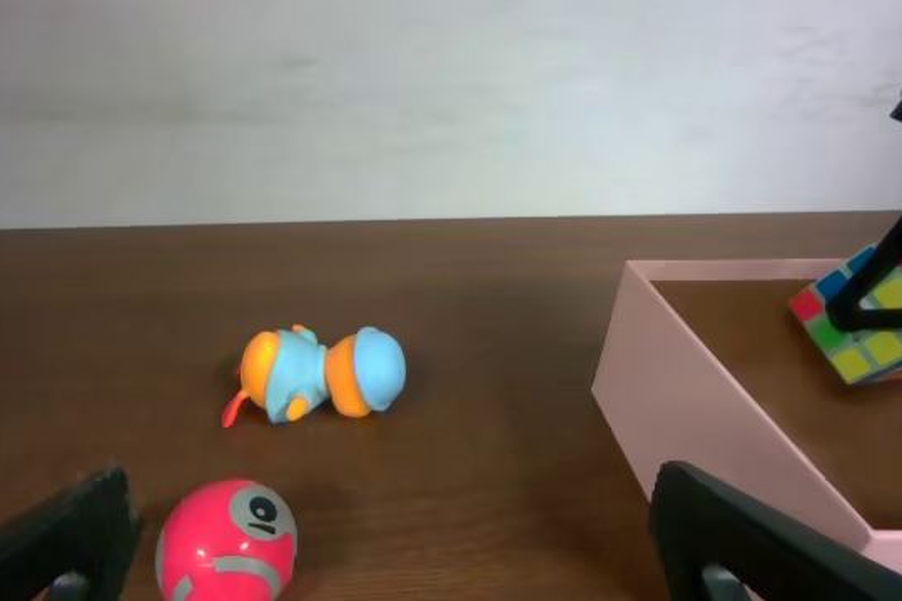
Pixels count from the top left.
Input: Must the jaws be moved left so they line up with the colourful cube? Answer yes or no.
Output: No
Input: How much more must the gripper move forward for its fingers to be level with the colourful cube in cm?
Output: 17.4 centimeters
